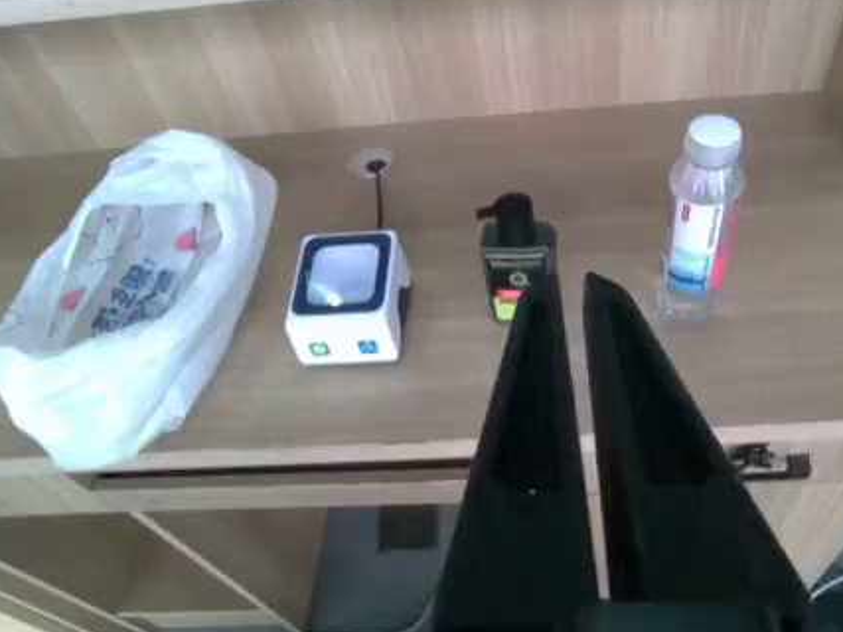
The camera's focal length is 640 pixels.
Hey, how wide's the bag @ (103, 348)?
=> Approx. 33 centimetres
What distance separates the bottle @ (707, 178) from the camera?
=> Approx. 47 centimetres
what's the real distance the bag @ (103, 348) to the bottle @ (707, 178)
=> Approx. 49 centimetres
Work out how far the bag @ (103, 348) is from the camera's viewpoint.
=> Approx. 51 centimetres
